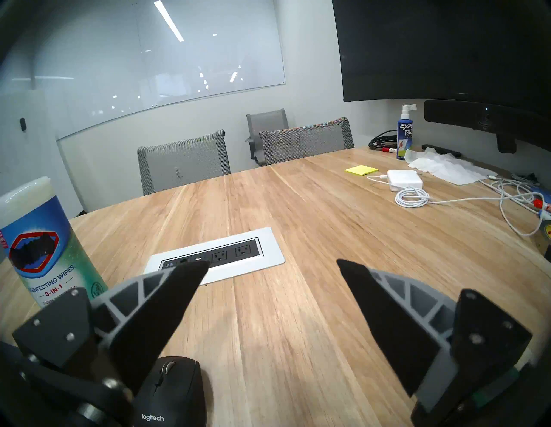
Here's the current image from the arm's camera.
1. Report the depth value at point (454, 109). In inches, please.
Roughly 20.2 inches from the viewpoint.
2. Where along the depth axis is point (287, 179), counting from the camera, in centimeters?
About 69.9 centimeters.
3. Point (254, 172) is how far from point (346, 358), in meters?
Approximately 0.735 meters.
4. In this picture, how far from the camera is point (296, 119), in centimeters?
Depth: 232.3 centimeters.
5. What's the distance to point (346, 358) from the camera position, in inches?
I'd say 7.3 inches.
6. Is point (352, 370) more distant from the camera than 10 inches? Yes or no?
no
